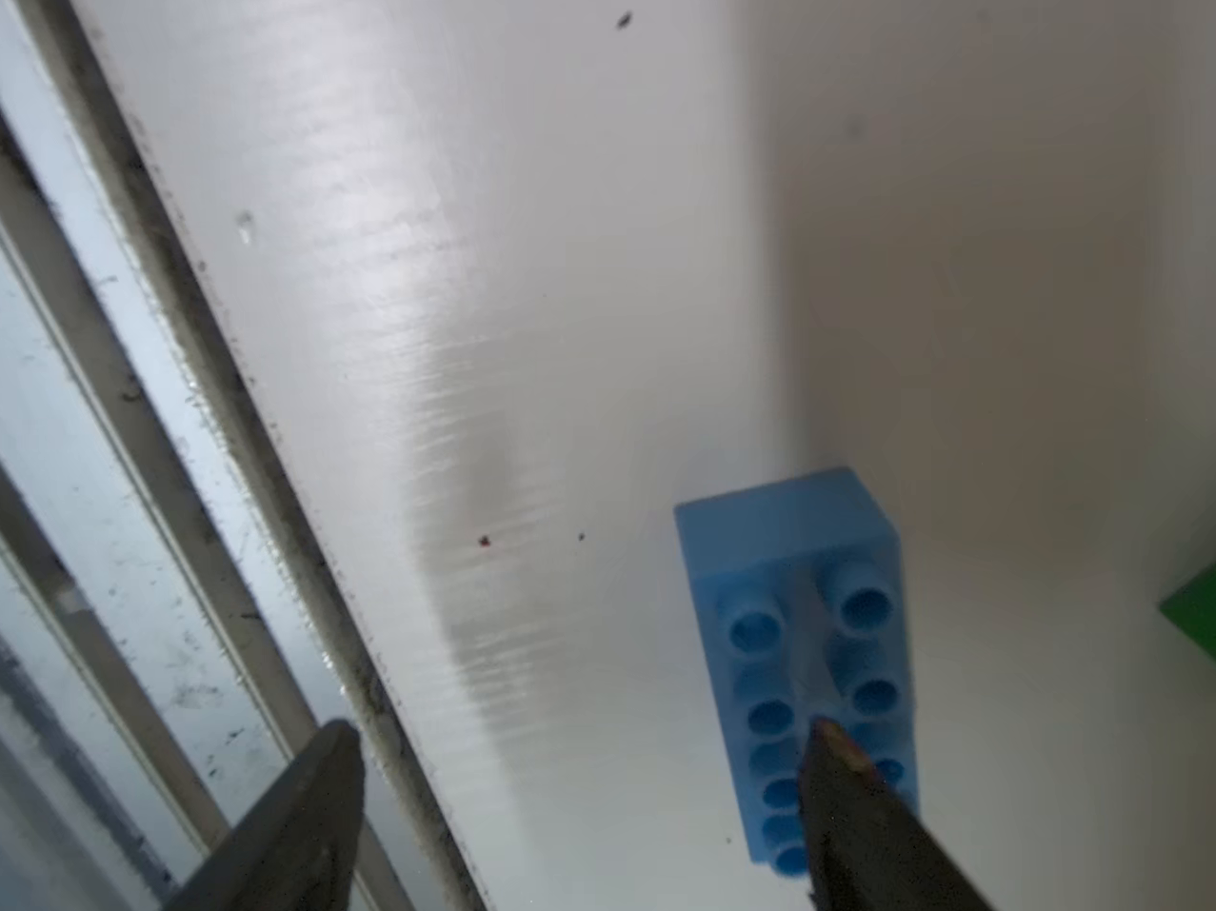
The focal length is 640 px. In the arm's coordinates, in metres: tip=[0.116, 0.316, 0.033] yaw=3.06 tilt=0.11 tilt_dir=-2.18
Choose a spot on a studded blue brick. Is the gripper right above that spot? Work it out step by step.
Studded blue brick: pixel (790, 551)
Going straight down, the gripper lands at: (572, 630)
Gap right in the picture ≈ 0.032 m
Gap up in the picture ≈ 0.028 m
Picture right, in the arm's axes = (cos(yaw), sin(yaw)) = (cos(3.06), sin(3.06)) = (-0.997, 0.082)
Picture up, in the arm's axes = (-sin(yaw), cos(yaw)) = (-0.082, -0.997)
Move = gap right × picture right + gap up × picture up = 0.032 × (-0.997, 0.082) + 0.028 × (-0.082, -0.997) = (-0.034, -0.025) m
Target = tip + move = (0.116, 0.316) + (-0.034, -0.025) = (0.082, 0.291) m
Distance to move = √((-0.034)² + (-0.025)²) = 0.042 m
Lined up (within 0.02 m)? 0.042 ≥ 0.02, so no
